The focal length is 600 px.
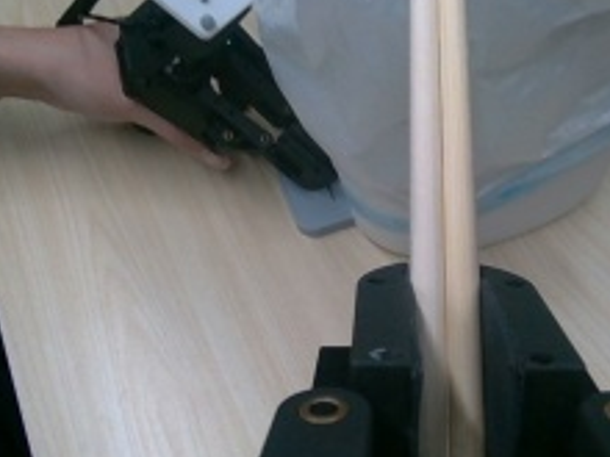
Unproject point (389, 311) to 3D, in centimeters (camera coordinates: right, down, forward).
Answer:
(1.3, 1.2, 8.7)

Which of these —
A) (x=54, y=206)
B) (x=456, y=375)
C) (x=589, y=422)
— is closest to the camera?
(x=589, y=422)

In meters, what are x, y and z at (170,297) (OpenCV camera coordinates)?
(-0.079, 0.042, 0.372)

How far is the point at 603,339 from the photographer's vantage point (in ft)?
1.066

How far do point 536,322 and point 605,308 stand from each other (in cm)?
29.5

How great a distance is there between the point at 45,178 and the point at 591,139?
347mm

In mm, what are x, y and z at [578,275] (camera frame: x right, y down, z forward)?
(166, 28, 348)

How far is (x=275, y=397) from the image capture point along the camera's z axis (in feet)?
1.082

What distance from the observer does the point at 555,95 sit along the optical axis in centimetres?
23.6

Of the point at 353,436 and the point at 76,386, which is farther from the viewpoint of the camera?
the point at 76,386

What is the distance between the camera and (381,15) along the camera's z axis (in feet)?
0.648

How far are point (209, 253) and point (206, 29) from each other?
0.143 m

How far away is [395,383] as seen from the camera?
72mm

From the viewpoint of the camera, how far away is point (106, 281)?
38.3cm

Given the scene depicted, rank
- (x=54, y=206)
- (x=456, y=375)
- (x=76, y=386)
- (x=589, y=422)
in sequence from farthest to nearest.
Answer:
(x=54, y=206) > (x=76, y=386) > (x=456, y=375) > (x=589, y=422)

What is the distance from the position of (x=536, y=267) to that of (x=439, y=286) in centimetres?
28.6

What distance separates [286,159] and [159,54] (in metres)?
0.089

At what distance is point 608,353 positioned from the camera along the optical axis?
1.049ft

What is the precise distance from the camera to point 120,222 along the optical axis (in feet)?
1.333

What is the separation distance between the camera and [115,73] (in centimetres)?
36.4

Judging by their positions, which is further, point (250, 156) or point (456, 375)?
point (250, 156)

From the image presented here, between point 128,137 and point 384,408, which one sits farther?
point 128,137

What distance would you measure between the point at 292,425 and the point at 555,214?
33.5 centimetres
